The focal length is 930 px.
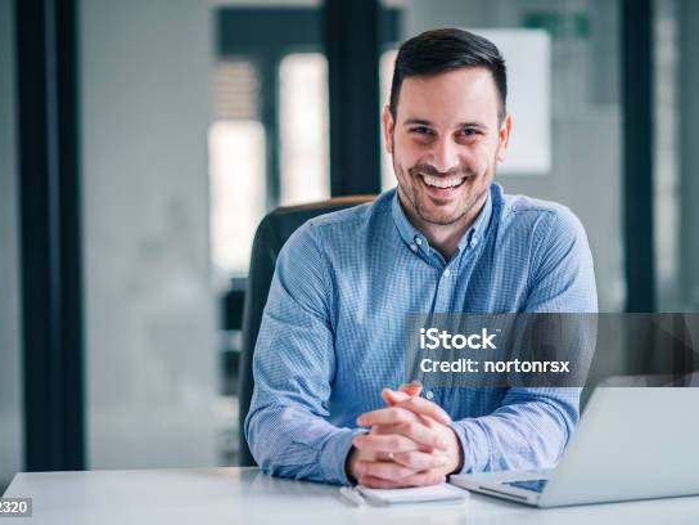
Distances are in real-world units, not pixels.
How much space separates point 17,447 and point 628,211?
221 centimetres

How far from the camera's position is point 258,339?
1.55m

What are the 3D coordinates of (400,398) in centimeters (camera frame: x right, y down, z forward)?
(7, 18, 125)

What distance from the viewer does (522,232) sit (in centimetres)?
159

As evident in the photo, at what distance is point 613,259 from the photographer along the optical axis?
3276 mm

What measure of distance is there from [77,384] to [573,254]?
201cm

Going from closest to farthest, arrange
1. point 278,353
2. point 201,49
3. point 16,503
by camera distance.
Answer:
point 16,503 < point 278,353 < point 201,49

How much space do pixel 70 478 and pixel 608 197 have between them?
2376 millimetres

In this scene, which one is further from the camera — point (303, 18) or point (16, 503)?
point (303, 18)

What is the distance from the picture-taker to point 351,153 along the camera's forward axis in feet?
9.96

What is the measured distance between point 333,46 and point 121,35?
70cm

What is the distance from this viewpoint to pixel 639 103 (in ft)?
10.7

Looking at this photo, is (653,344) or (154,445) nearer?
(653,344)

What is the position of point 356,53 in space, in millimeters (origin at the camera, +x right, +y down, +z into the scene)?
(23, -679, 3026)

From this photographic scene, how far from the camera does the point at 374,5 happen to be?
3019mm

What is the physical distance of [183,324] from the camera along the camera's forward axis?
10.3 feet

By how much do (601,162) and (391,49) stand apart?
0.83 meters

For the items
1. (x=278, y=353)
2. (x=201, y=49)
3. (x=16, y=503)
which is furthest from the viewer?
(x=201, y=49)

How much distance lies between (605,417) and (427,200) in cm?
61

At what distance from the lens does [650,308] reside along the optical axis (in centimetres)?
330

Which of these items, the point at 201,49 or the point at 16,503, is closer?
the point at 16,503

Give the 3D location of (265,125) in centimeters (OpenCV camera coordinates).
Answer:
(-30, -49, 330)

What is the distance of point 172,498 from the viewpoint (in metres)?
1.22
